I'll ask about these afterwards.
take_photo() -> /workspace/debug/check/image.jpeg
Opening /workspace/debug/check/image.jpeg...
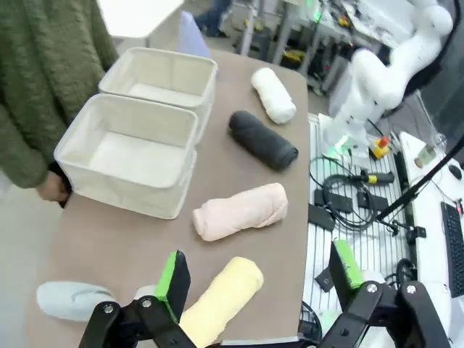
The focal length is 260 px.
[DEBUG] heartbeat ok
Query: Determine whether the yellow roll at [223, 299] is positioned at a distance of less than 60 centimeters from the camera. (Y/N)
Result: Y
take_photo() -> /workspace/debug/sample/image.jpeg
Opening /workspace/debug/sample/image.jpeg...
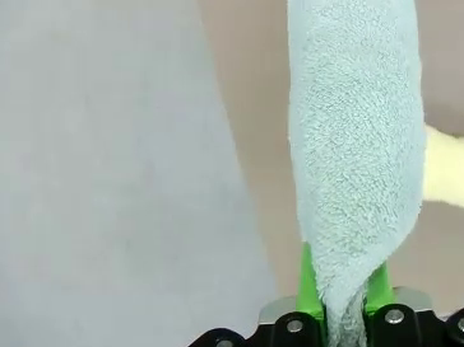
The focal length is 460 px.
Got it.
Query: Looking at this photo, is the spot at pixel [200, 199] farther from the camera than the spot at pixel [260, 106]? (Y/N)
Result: Y
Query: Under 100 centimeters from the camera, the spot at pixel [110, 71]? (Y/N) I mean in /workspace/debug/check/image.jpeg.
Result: Y
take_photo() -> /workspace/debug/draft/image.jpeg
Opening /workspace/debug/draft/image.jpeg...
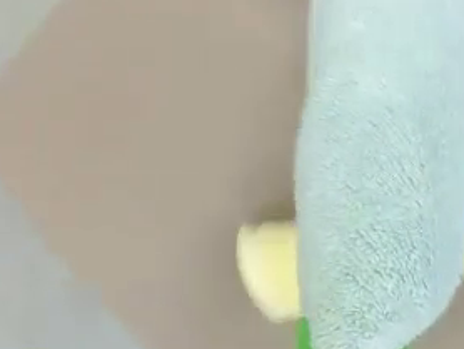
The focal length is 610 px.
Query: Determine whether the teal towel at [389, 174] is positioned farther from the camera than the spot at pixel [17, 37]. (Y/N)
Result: N
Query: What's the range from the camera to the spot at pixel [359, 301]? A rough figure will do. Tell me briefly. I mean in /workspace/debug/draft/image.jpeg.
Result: Depth: 13 centimeters.
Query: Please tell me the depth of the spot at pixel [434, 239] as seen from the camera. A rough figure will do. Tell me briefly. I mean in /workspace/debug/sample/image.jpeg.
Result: 52 centimeters from the camera.
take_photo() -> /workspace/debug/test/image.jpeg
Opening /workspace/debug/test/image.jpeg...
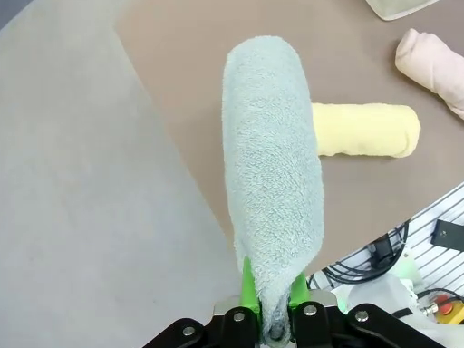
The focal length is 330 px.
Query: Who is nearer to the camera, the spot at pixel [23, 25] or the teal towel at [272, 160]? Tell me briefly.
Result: Should be the teal towel at [272, 160].
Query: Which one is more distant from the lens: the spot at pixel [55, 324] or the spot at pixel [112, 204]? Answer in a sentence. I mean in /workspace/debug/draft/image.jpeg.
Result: The spot at pixel [55, 324] lies farther out.
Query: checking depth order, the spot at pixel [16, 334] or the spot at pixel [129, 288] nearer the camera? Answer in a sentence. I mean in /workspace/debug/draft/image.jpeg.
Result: The spot at pixel [129, 288] is in front.
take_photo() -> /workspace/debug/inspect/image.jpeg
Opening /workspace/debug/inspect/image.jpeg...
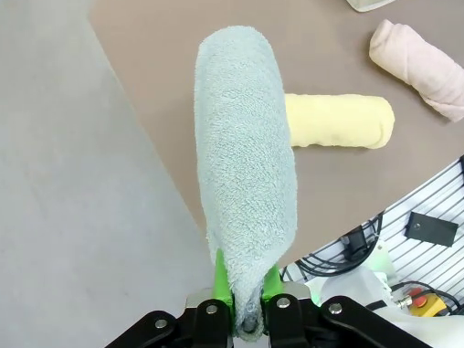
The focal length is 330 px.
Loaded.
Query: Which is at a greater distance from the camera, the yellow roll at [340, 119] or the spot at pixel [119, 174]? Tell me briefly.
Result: The spot at pixel [119, 174], I'd say.
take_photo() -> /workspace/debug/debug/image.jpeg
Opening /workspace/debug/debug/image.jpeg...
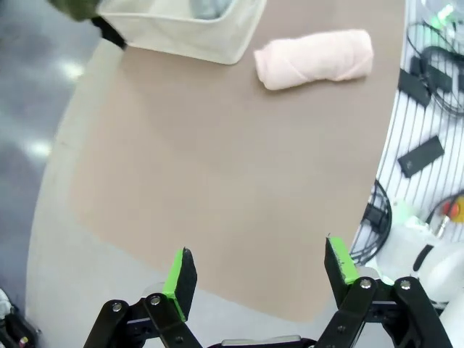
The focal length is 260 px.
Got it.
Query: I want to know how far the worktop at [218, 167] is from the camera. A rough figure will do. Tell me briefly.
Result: About 48 centimeters from the camera.
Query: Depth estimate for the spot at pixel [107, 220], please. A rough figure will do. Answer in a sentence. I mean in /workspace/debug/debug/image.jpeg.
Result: The depth is 51 centimeters.
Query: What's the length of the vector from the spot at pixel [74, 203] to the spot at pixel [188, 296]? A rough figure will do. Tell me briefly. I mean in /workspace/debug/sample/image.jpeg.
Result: Somewhere around 58 centimeters.
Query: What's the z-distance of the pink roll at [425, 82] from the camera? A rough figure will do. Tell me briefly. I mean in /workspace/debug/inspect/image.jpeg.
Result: Roughly 47 centimeters from the viewpoint.
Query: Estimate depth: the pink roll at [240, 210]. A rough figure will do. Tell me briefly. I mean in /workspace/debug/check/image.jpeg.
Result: 55 centimeters from the camera.
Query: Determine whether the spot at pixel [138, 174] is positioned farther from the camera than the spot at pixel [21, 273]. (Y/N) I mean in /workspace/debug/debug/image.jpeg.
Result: N
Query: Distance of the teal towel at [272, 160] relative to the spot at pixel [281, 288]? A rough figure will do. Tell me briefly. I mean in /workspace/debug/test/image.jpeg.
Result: Best guess: 5 centimeters.
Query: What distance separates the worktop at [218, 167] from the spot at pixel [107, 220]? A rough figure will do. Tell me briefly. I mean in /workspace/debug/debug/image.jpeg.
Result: Best guess: 26 centimeters.
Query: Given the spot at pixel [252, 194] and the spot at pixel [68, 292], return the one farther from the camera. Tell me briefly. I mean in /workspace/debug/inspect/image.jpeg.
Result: The spot at pixel [68, 292].
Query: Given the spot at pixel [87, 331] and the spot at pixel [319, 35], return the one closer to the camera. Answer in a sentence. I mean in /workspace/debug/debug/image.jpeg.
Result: The nearer one is the spot at pixel [319, 35].
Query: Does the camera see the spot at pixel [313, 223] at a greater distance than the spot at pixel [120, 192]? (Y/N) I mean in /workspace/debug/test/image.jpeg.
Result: N
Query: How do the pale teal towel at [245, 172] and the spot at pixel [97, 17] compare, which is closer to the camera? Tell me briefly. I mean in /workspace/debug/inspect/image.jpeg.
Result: the pale teal towel at [245, 172]
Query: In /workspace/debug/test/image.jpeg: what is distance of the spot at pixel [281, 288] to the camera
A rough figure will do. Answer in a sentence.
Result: It's about 12 centimeters away.
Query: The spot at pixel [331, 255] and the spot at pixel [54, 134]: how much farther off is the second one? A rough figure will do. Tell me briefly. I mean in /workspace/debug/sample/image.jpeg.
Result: About 164 centimeters.
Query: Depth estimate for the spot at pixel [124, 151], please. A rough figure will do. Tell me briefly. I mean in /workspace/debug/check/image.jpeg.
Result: Roughly 66 centimeters.
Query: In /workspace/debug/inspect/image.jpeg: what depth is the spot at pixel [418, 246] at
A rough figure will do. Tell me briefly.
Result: 69 centimeters, roughly.
